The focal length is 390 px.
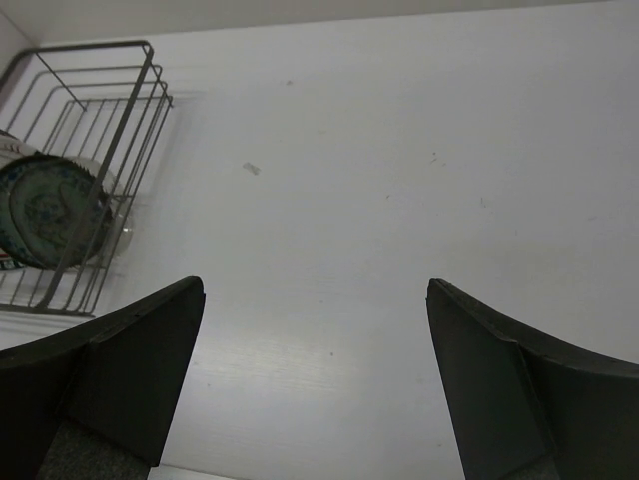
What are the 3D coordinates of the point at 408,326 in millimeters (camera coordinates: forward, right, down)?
(440, 90, 100)

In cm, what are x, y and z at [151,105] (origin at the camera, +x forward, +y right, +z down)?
(67.0, -30.5, -22.7)

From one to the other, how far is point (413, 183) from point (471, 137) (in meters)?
0.106

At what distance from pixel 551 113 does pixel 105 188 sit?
0.660 meters

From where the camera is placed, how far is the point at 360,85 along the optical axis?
60.6cm

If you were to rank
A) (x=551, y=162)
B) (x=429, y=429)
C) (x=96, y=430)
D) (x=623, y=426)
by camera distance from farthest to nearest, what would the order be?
(x=551, y=162) > (x=429, y=429) > (x=96, y=430) > (x=623, y=426)

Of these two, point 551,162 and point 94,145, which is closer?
point 551,162

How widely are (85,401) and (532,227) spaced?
1.585ft

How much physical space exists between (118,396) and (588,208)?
20.44 inches

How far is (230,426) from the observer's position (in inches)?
16.89

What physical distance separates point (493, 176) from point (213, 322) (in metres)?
0.399

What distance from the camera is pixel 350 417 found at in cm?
41.1

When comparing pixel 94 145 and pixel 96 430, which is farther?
pixel 94 145

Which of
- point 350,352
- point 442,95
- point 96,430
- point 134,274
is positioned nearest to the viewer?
point 96,430

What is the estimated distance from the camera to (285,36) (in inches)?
26.99

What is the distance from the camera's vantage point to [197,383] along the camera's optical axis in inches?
17.96

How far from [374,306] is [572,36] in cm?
50.1

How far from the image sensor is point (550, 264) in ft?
1.440

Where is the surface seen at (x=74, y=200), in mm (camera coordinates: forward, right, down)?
(527, -345, -50)

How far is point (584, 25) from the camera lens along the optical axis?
1.896ft

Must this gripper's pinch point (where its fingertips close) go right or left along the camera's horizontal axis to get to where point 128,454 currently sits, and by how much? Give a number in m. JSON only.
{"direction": "left", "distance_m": 0.044}

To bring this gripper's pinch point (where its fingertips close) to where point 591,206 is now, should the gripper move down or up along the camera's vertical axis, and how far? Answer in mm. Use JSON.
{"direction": "up", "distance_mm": 56}

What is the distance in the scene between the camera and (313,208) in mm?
528

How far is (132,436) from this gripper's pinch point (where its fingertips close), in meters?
0.074

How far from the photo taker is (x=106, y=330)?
9.1 centimetres

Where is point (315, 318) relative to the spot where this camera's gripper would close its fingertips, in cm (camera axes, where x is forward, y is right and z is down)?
(31.2, -1.0, 7.6)

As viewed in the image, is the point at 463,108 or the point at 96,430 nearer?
the point at 96,430
